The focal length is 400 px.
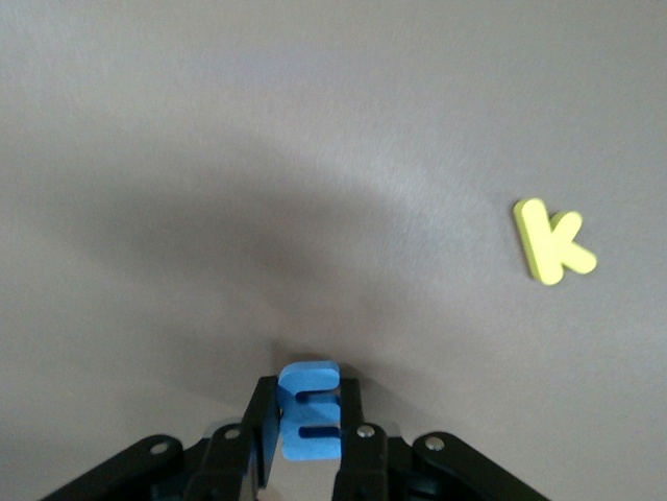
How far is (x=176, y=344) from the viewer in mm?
157

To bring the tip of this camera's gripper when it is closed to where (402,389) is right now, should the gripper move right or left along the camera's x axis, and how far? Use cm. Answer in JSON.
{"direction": "right", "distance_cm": 3.8}

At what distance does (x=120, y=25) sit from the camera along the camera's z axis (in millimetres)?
144

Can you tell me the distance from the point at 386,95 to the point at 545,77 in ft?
0.20

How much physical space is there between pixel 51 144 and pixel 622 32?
0.705 feet

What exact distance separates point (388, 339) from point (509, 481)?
7.1 cm

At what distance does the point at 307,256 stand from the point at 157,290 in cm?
5.9

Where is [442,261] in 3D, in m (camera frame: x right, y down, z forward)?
(0.041, 0.004, 0.156)

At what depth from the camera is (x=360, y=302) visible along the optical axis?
6.18 inches

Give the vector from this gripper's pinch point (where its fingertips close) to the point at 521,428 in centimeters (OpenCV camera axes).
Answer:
(8.7, 1.2, 0.0)

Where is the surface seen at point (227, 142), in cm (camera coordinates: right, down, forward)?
(-4.0, -4.1, 14.9)

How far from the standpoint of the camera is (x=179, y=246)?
0.15 meters

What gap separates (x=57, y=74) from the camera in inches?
5.70

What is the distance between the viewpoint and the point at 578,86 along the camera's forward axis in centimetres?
14.9

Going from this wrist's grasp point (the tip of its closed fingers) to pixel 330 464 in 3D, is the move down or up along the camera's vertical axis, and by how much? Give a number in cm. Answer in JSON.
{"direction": "down", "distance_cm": 2.7}

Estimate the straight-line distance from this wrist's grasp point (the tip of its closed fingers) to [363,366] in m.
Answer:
0.03

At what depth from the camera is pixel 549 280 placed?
150 millimetres

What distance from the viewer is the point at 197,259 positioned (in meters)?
0.15

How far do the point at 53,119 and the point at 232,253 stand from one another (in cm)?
8.1

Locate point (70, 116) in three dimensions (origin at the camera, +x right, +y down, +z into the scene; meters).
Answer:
(-0.098, -0.050, 0.147)

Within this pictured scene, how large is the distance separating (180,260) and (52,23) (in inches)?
3.75

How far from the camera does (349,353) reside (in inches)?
6.27
